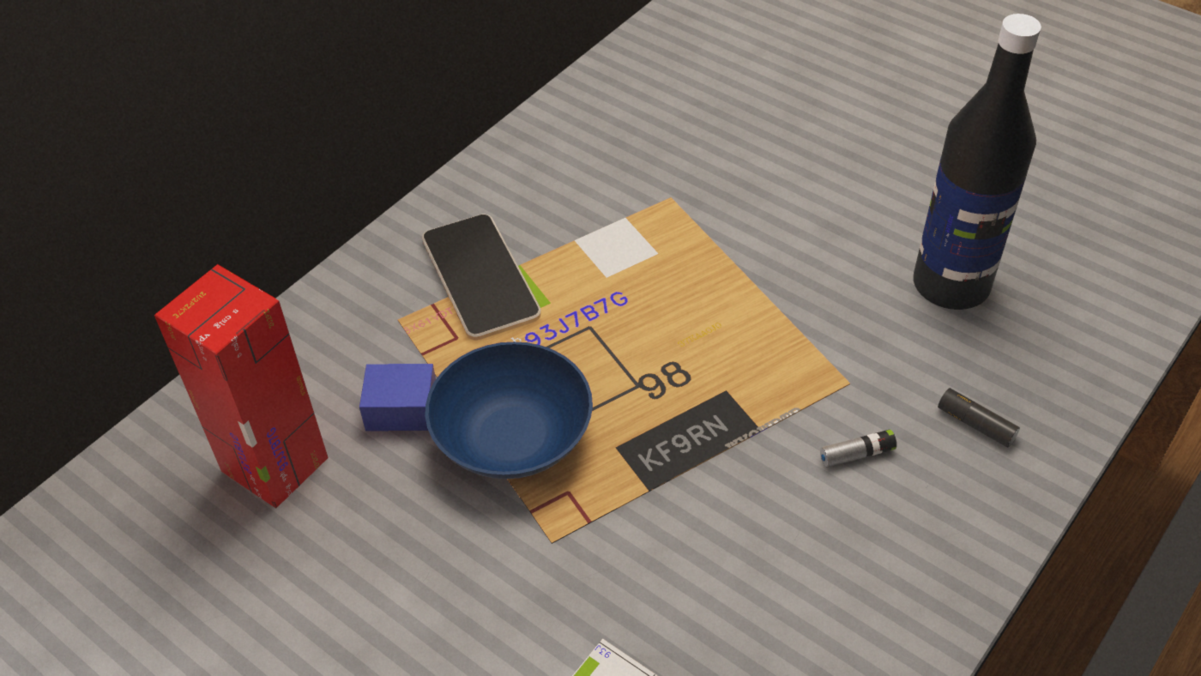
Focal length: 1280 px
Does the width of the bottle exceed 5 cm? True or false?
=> True.
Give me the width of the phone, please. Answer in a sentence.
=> A gripper closing on the phone needs an opening of about 7.6 cm.
